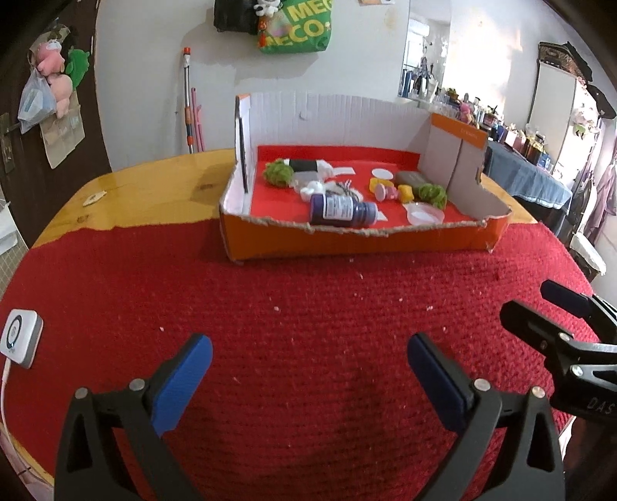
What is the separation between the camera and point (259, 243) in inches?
6.00

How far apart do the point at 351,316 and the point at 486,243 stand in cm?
15.4

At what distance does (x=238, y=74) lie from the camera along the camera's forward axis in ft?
2.718

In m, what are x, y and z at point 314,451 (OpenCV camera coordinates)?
(0.002, 0.092, 0.091)

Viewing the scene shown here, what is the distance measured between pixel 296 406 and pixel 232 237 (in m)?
0.110

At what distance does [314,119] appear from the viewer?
10.79 inches

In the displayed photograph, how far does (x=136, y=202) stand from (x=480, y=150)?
0.444 metres

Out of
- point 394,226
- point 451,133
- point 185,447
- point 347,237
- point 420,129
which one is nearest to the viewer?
point 185,447

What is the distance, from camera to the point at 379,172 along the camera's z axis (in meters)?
0.309

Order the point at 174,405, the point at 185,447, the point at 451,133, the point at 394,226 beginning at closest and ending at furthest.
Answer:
the point at 174,405 < the point at 185,447 < the point at 394,226 < the point at 451,133

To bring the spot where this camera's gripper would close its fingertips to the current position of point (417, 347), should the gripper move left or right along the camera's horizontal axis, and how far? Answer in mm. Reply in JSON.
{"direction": "right", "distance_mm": 48}

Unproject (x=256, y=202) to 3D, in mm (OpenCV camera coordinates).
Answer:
(-53, -65, 228)

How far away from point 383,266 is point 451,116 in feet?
4.401

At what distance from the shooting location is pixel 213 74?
79.7 centimetres

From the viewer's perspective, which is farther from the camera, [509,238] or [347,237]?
[509,238]

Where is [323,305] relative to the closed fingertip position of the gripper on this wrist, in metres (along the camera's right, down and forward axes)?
(0.010, -0.010, 0.022)

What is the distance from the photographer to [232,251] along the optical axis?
161mm

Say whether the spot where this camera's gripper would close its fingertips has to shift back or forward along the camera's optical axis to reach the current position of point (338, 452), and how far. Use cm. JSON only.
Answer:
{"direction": "back", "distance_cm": 4.0}

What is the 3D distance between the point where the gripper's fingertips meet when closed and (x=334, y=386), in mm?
36

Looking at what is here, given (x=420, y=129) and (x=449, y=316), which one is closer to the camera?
(x=449, y=316)

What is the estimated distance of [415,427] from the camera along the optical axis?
0.098m

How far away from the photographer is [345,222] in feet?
0.620

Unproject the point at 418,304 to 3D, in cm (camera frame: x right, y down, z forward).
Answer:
(7.8, 2.7, 15.5)

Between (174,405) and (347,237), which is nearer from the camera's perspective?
(174,405)

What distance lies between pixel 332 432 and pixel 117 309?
174mm

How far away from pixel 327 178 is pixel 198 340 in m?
0.249

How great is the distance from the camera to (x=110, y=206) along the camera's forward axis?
246mm
